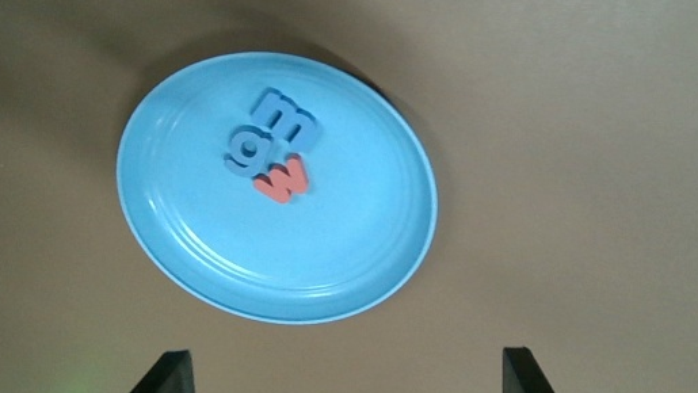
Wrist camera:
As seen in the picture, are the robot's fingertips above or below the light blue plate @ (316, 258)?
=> below
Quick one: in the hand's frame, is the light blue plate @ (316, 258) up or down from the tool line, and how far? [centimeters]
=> 2.8 centimeters down
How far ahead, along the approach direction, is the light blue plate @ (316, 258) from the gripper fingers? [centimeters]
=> approx. 19.8 centimeters
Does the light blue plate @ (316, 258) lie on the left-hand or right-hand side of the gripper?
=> left
